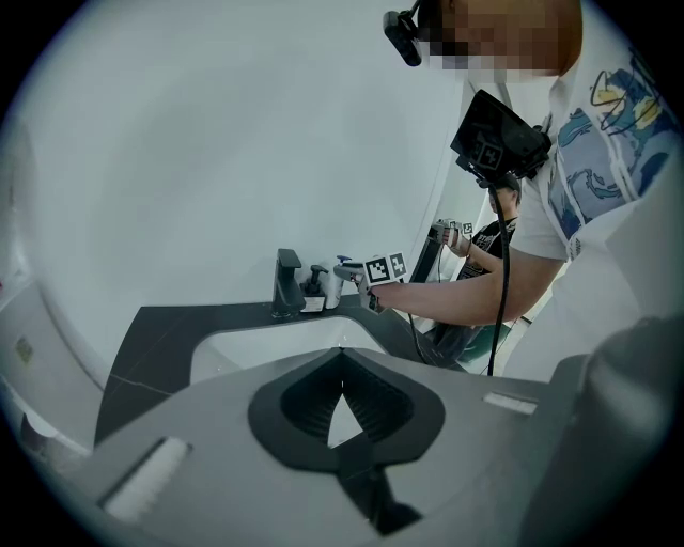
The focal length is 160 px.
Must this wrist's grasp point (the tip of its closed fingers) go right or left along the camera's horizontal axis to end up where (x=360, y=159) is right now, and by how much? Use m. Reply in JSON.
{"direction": "right", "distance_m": 0.043}

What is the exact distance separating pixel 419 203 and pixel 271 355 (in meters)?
0.76

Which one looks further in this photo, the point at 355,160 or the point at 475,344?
the point at 475,344

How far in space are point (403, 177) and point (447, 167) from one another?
0.34 metres

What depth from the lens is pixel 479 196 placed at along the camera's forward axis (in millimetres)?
1380

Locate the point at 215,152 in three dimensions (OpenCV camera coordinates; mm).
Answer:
(-275, -258, 244)

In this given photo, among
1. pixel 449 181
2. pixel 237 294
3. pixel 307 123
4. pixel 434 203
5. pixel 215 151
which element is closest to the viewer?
pixel 215 151

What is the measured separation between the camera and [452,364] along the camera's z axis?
1.272 feet

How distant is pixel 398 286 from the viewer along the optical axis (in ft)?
1.18

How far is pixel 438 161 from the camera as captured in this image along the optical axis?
57.7 centimetres

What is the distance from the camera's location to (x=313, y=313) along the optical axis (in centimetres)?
47.6

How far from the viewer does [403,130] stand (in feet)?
1.42

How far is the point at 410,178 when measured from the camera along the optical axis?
0.54 metres

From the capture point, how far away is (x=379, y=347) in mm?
412

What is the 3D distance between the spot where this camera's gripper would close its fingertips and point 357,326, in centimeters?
38.7

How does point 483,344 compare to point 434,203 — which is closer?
point 434,203

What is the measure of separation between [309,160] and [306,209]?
0.420ft

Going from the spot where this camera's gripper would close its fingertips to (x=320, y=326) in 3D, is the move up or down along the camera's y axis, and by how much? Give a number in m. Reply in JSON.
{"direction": "down", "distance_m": 0.107}

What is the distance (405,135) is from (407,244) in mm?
439

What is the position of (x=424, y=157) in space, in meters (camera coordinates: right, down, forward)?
(0.328, -0.461, 0.529)

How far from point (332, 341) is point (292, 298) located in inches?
9.17

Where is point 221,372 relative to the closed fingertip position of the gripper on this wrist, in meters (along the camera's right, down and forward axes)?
(-0.280, 0.172, 0.166)

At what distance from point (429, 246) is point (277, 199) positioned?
145.9 cm

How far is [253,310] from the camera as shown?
41.2cm

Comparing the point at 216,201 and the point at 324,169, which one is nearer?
the point at 216,201

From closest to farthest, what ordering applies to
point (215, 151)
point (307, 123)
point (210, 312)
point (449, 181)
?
1. point (215, 151)
2. point (307, 123)
3. point (210, 312)
4. point (449, 181)

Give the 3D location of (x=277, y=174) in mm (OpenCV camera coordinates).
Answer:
(-157, -233, 336)
